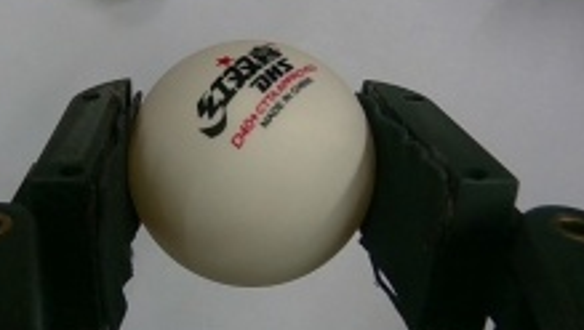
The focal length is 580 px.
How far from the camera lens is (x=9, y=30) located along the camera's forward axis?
27.7 centimetres

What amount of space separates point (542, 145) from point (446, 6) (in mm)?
87

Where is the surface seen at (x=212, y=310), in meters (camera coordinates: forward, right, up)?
(0.271, -0.038, -0.066)

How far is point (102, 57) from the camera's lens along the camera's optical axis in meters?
0.284

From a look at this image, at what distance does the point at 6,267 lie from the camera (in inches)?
2.35

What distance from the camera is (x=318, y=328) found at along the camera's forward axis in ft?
0.914

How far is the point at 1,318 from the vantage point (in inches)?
2.09

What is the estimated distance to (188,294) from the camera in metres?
0.270

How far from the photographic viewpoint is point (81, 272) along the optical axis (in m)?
0.075

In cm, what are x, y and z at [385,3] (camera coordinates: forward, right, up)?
(32.0, 4.9, 8.8)

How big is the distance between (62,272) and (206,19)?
0.797 feet

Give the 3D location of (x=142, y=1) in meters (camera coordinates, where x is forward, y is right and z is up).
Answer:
(0.294, -0.079, 0.087)

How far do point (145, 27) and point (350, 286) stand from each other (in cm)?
16.4

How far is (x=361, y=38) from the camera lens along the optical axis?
31.3 centimetres

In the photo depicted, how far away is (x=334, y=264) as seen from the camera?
28.6 centimetres
